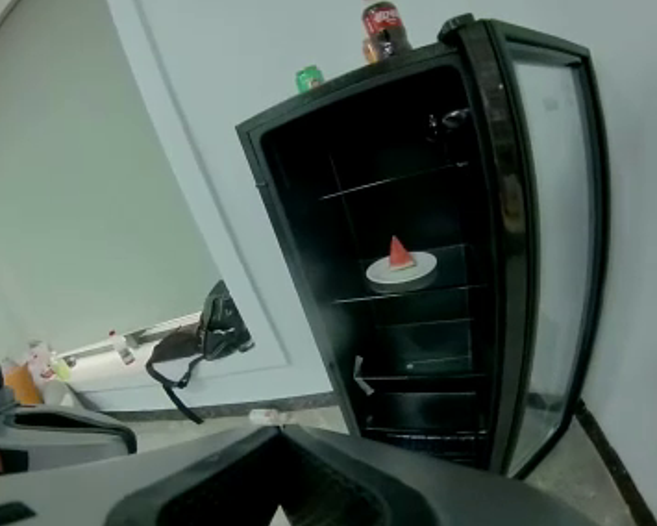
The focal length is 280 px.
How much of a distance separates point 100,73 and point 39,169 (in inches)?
22.85

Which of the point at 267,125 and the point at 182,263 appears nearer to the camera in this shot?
the point at 267,125

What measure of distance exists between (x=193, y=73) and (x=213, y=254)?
592 mm

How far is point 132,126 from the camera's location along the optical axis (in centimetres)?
81.0

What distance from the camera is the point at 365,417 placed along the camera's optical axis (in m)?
0.710

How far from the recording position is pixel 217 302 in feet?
3.295

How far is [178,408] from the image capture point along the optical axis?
3.707 feet

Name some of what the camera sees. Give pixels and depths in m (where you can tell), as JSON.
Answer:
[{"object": "cola bottle", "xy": [380, 21]}, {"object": "green can", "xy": [309, 78], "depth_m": 0.606}, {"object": "red watermelon wedge", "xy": [400, 263], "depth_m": 0.621}]

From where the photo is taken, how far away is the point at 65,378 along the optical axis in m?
1.236

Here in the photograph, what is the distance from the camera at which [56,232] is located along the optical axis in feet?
3.242

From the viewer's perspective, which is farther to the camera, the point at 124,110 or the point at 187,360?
the point at 187,360

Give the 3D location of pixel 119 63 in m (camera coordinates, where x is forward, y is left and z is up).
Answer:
(0.718, 0.700, 0.730)

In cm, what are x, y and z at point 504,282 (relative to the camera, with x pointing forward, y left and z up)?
(41.0, -27.5, -2.6)

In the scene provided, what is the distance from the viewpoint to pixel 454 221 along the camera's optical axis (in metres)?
0.703

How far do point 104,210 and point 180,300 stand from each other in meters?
0.512

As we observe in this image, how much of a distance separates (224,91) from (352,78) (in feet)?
1.750

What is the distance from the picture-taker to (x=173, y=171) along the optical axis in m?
0.828

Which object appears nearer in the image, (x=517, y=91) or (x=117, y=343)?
(x=517, y=91)
